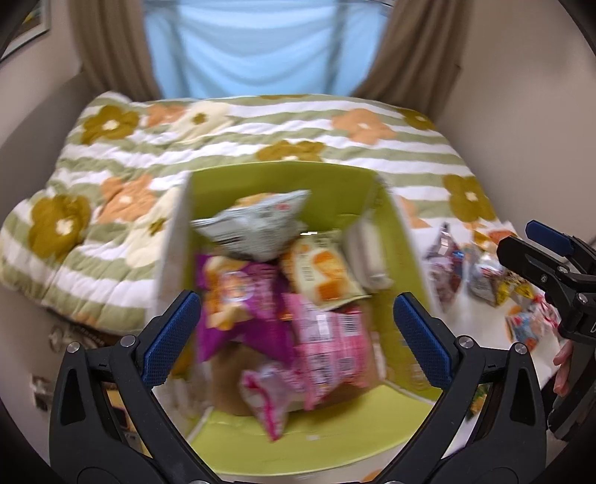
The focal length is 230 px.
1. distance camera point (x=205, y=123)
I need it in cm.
Roughly 87.5 cm
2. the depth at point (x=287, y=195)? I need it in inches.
Roughly 10.1 in
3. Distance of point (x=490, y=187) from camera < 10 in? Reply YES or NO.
NO
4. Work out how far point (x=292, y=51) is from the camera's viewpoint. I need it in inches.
Roughly 40.1 in
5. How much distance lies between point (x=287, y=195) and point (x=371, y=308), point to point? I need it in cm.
Roughly 20.4 cm
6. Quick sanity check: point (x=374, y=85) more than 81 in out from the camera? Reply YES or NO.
NO
